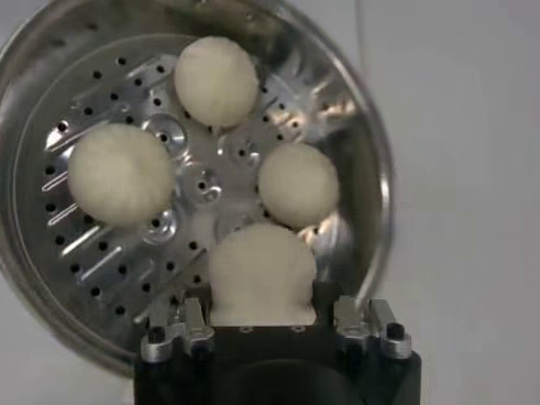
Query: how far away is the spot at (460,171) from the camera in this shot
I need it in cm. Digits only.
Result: 47
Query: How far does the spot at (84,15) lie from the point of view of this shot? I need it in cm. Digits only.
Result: 25
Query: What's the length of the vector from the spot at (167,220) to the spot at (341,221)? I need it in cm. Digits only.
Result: 16
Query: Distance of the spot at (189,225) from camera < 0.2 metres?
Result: Nope
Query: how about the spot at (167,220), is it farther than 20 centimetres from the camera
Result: Yep
